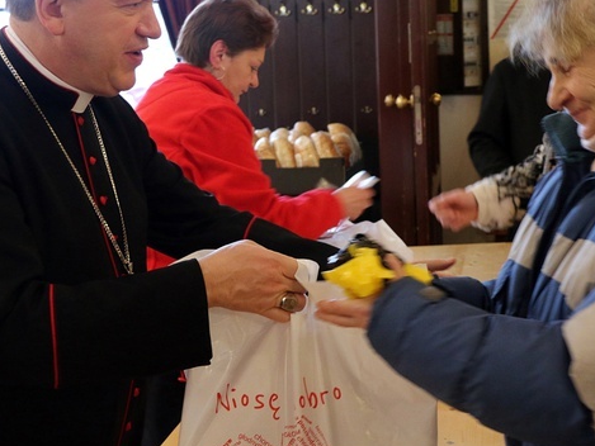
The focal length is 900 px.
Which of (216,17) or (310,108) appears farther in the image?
(310,108)

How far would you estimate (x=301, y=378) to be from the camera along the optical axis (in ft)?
4.71

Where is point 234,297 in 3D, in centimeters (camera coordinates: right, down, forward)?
(-10, 11, 135)

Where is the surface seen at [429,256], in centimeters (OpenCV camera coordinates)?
(38, 10, 256)

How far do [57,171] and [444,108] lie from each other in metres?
4.37

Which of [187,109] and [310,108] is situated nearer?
[187,109]

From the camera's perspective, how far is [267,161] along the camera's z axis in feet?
14.5

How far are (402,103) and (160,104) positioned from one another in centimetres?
167

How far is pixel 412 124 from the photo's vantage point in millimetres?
3889

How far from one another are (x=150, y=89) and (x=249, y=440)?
132 centimetres

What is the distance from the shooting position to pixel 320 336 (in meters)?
1.44

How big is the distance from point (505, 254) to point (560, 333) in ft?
5.38

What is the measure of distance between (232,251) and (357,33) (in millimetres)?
4586

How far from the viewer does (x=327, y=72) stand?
582 centimetres

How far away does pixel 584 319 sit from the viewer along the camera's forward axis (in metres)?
0.97

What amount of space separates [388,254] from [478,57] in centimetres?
451

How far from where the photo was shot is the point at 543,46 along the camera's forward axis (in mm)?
1222

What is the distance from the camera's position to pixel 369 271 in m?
1.11

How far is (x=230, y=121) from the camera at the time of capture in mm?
2402

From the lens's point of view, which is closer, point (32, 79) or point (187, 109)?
point (32, 79)

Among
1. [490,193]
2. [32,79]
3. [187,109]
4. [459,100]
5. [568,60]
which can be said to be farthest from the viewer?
[459,100]

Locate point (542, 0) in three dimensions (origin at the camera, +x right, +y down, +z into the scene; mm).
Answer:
(336, -306, 1217)

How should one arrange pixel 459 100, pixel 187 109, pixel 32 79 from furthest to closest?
pixel 459 100 → pixel 187 109 → pixel 32 79
